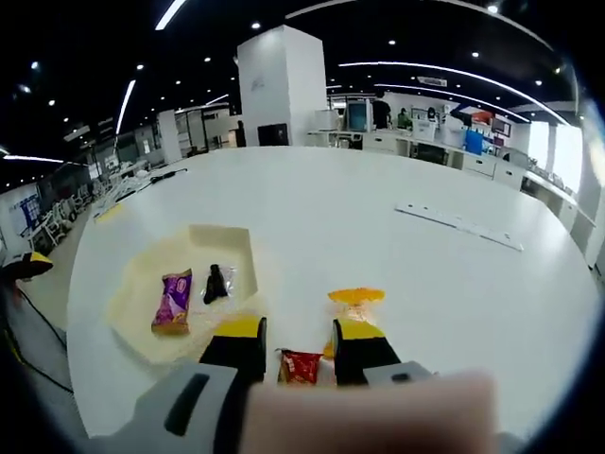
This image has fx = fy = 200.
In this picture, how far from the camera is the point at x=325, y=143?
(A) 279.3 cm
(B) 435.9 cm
(A)

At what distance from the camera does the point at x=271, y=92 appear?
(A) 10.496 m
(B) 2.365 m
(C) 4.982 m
(B)

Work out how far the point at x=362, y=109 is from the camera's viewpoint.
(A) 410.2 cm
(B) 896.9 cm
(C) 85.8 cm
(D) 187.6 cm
(D)

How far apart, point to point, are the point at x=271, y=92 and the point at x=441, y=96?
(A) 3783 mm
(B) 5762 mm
(B)

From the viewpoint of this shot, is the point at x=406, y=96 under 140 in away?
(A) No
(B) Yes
(A)

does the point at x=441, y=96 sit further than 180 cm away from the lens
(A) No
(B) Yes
(B)

